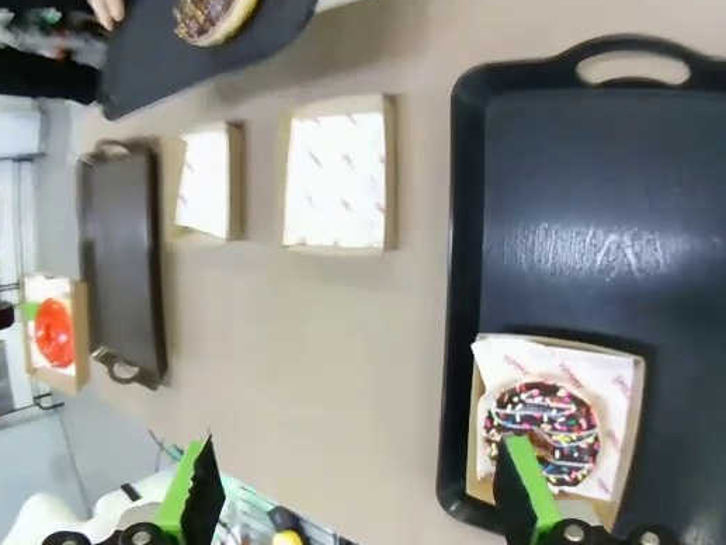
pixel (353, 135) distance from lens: 18.8 inches
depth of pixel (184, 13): 16.7 inches
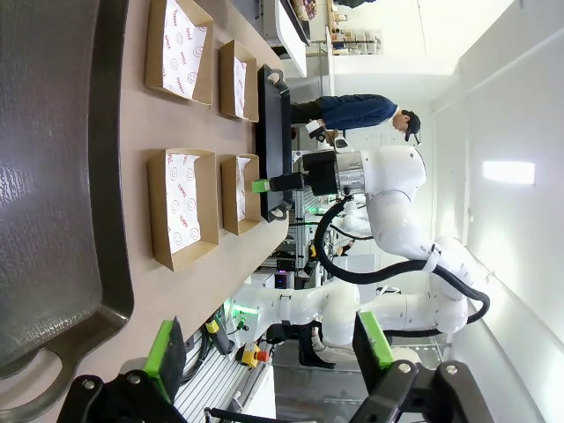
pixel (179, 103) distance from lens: 17.0 inches
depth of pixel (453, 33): 135.4 inches
